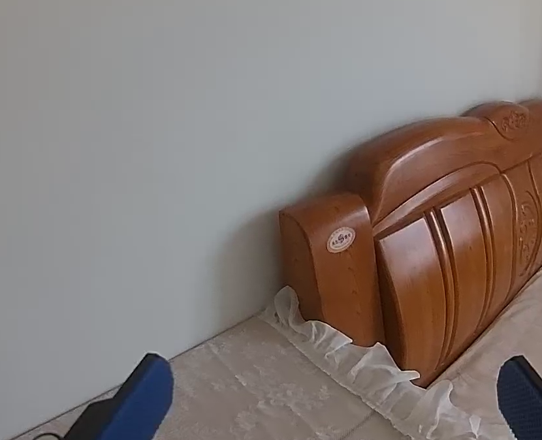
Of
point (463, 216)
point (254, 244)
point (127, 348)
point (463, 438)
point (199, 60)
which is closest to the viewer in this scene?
point (463, 438)

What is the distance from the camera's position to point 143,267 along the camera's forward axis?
1.863 ft

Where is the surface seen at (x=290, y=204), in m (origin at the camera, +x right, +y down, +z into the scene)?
(0.033, -0.026, 0.691)

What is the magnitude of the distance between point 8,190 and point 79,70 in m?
0.170

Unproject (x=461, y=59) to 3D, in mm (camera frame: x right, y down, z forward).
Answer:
(449, -408, 853)

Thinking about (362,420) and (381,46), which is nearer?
(362,420)

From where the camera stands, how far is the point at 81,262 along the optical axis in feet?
1.678

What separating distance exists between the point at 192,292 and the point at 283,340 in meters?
0.165

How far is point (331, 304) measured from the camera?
64.0 cm

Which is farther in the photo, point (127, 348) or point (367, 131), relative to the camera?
point (367, 131)

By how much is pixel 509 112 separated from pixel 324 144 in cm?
63.2

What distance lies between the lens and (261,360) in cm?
60.0

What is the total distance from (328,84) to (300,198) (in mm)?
205

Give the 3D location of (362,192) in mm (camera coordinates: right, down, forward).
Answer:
(157, -49, 682)

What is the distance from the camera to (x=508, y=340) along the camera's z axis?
928 mm

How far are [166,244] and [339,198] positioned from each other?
0.286m

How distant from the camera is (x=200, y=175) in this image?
58.2 cm

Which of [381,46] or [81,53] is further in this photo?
[381,46]

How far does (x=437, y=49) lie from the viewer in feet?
2.605

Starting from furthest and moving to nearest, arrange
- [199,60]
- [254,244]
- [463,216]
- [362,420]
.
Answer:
[463,216] > [254,244] > [199,60] > [362,420]

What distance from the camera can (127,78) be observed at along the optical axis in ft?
1.558

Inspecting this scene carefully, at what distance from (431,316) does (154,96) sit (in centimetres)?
64.4

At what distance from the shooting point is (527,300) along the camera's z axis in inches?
41.88
